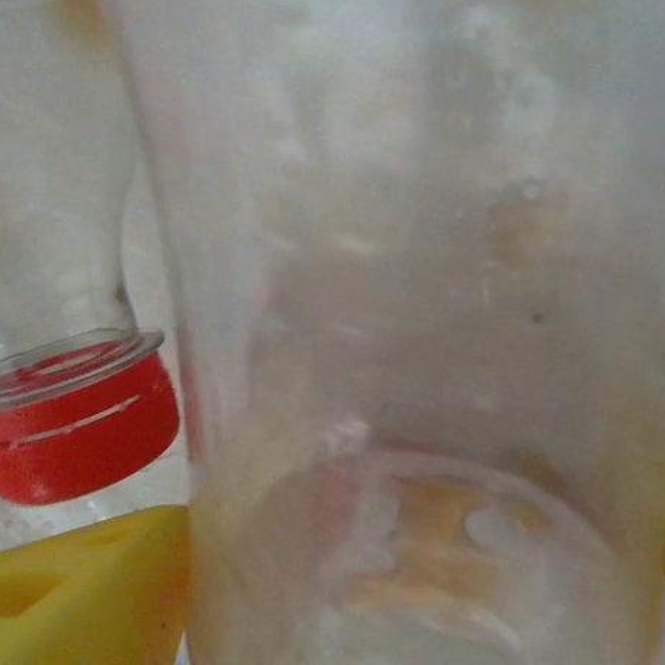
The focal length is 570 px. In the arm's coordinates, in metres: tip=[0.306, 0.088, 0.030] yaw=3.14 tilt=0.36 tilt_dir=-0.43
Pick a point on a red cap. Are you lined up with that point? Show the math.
Red cap: pixel (64, 446)
Going straight down, the gripper lands at: (448, 495)
Gap right in the picture ≈ -0.050 m
Gap up in the picture ≈ 0.018 m
Picture right, in the arm's axes = (cos(yaw), sin(yaw)) = (cos(3.14), sin(3.14)) = (-1.000, 0.002)
Picture up, in the arm's axes = (-sin(yaw), cos(yaw)) = (-0.002, -1.000)
Move = gap right * picture right + gap up * picture up = -0.050 * (-1.000, 0.002) + 0.018 * (-0.002, -1.000) = (0.050, -0.018) m
Goal = tip + move = (0.306, 0.088) + (0.050, -0.018) = (0.356, 0.070) m
Length of the move = sqrt(0.050^2 + (-0.018)^2) = 0.053 m
Lined up (within 0.02 m)? 0.053 >= 0.02, so no
